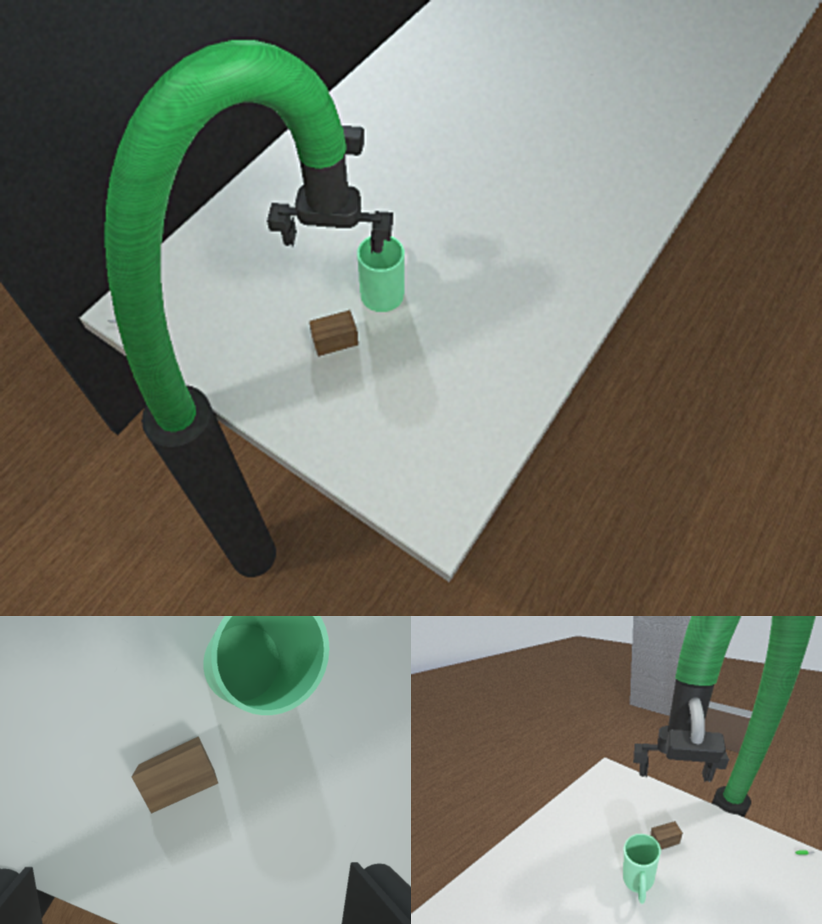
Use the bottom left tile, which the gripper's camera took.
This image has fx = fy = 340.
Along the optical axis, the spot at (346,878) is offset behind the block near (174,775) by 3.2 inches.
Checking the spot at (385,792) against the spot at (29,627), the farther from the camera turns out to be the spot at (385,792).
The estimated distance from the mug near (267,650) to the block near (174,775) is 5.0 inches.
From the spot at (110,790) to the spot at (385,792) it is 10.1 inches.
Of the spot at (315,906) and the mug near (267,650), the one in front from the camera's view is the mug near (267,650).
